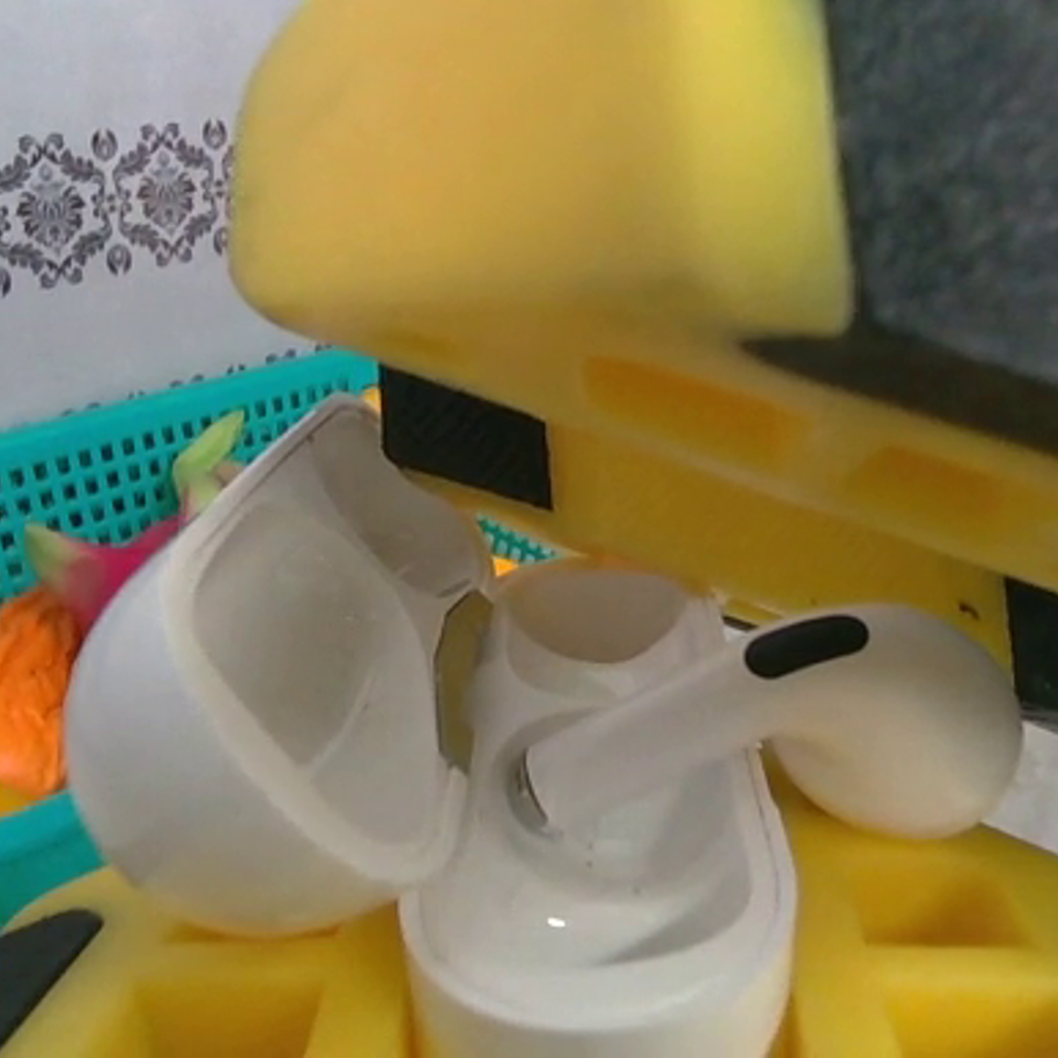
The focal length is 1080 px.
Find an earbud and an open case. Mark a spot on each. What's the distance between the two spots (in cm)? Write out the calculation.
Earbud: pixel (864, 716), depth ~ 6.7 cm
Open case: pixel (618, 949), depth ~ 5.5 cm
Gap across the image ~ 1.8 cm
Depth gap = 6.7 - 5.5 = 1.2 cm
Straight-line distance = sqrt(gap across the image**2 + depth gap**2) = sqrt(1.8**2 + 1.2**2) = 2.2 cm
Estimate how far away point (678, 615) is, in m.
0.096
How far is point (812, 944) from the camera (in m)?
0.059
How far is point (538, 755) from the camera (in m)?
0.068
